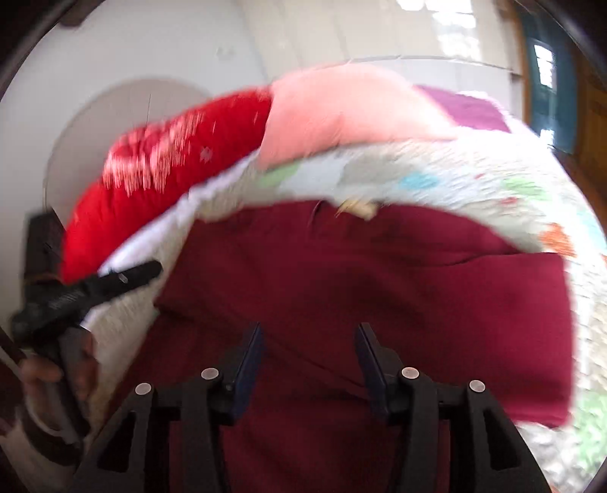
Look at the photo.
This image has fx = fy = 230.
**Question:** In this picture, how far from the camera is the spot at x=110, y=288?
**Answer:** 19.7 centimeters

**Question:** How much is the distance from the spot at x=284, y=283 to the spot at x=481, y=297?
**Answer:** 17.1 centimeters

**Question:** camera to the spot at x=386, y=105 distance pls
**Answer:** 33.8 centimeters

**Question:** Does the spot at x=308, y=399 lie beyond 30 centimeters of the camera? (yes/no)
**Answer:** no

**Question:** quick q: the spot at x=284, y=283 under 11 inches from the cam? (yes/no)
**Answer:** yes

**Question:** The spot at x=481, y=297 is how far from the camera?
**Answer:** 14.2 centimeters

